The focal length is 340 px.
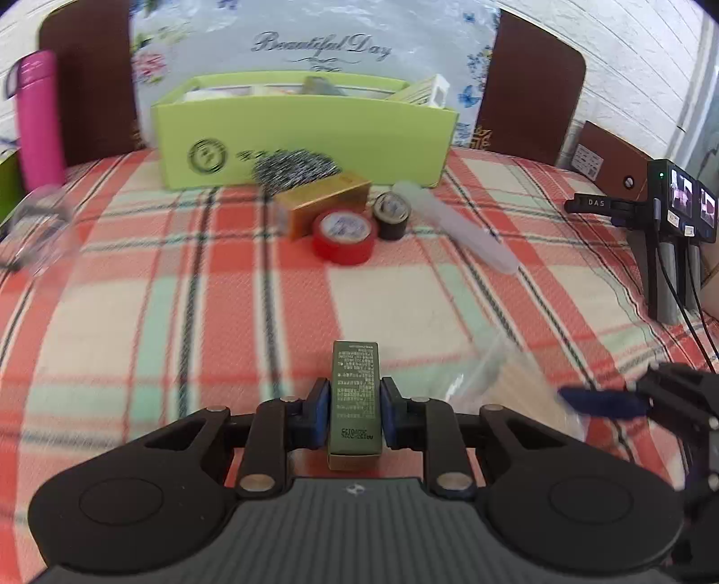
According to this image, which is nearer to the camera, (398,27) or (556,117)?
(398,27)

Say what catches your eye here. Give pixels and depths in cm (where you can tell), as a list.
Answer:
- frosted plastic case [459,224]: 27.5 cm
- clear glass [38,233]
- light green cardboard box [306,134]: 26.3 cm
- black tape roll [392,215]: 25.5 cm
- red tape roll [344,235]: 23.2 cm
- small olive-green box [355,404]: 13.1 cm

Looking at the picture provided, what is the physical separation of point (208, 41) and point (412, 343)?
405 mm

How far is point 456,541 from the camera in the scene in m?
0.04

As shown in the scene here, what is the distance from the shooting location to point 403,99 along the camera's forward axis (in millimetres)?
310

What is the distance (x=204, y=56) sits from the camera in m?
0.29

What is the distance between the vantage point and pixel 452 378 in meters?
0.18

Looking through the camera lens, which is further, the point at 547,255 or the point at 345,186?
the point at 547,255

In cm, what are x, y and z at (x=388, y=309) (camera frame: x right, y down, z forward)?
(2.2, 0.4, 21.4)

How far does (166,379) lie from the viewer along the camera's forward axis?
0.16m

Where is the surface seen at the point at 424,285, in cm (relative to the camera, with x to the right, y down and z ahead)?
(4.9, -1.3, 23.3)

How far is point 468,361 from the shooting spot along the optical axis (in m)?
0.19

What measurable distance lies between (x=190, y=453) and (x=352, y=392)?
0.08 metres

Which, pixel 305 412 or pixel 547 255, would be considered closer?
pixel 305 412

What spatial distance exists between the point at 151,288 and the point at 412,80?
1.327ft

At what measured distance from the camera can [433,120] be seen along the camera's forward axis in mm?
270

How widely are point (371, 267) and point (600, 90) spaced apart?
64.3 centimetres

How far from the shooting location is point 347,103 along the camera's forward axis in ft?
0.81
